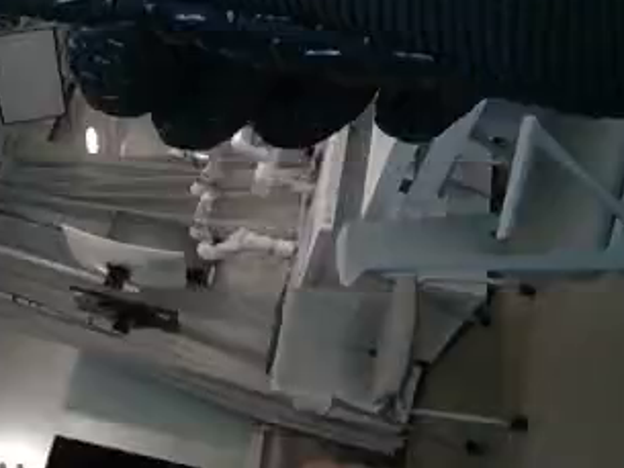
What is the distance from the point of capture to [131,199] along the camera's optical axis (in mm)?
4869

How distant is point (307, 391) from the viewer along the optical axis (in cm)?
315.8

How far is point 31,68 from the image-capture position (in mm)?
4382

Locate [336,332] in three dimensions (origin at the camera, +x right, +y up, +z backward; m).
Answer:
(0.086, -0.381, -3.255)

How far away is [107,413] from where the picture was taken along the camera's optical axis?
434.1 cm

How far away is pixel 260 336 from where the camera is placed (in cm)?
445.6

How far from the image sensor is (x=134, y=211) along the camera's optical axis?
4814 mm

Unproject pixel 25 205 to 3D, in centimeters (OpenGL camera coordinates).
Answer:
(-171.7, 17.2, -475.9)

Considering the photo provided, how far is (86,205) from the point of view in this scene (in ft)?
15.881

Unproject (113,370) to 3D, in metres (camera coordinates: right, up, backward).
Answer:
(-1.096, -0.756, -4.445)

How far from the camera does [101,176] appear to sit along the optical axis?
4.867 m

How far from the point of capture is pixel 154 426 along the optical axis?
171.39 inches
